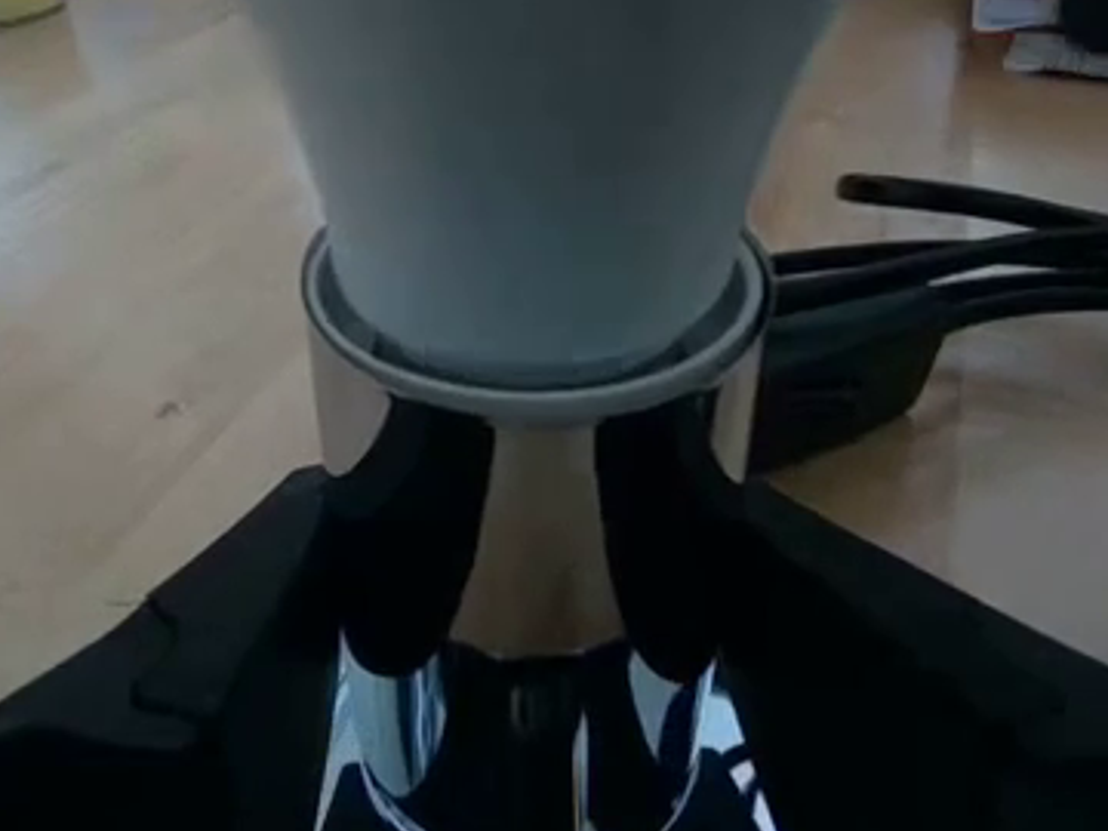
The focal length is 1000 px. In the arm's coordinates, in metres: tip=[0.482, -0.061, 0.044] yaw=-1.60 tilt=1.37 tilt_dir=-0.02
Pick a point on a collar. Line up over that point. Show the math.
Collar: pixel (533, 352)
Going straight down, the gripper lands at: (524, 767)
Gap right in the image ≈ 0.000 m
Gap up in the image ≈ -0.019 m (as if seen from straight overhead; perspective puts the point's pixel above the landing spot)
Image right, in the arm's axes = (cos(yaw), sin(yaw)) = (cos(-1.60), sin(-1.60)) = (-0.029, -1.000)
Image up, in the arm's axes = (-sin(yaw), cos(yaw)) = (1.000, -0.029)
Move = gap right · image right + gap up · image up = 0.000 · (-0.029, -1.000) + (-0.019) · (1.000, -0.029) = (-0.019, 0.001) m
Target = tip + move = (0.482, -0.061) + (-0.019, 0.001) = (0.463, -0.060) m
Distance to move = √((-0.019)² + 0.001²) = 0.019 m
Lined up to begin with (within 0.02 m)? 0.019 < 0.02, so yes
